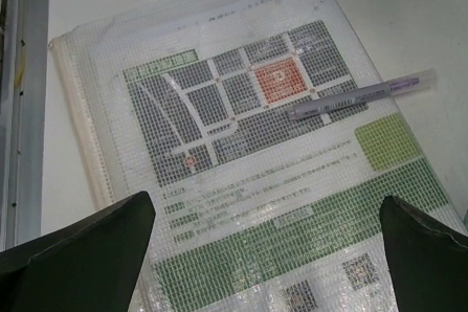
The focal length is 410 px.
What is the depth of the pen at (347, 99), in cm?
33.2
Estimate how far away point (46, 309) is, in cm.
8.4
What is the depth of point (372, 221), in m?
0.289
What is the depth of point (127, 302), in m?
0.129
